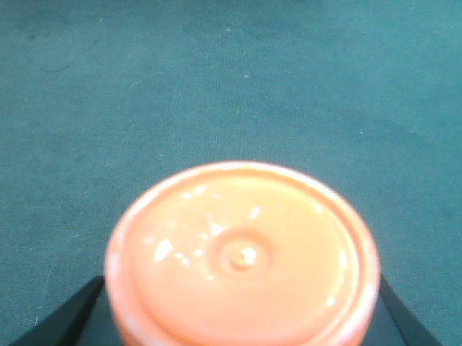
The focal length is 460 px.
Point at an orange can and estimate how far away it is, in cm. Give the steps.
Location: (242, 266)
Endpoints: (107, 288), (377, 288)
Size in the image = 377 - 107 = 270 px
Actual size: about 4.6 cm
Distance from the camera = focal length * actual size / size in the image = 460 * 4.6 / 270 = 7.8 cm
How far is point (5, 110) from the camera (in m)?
0.592
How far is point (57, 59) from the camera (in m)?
0.664
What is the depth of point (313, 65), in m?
0.638
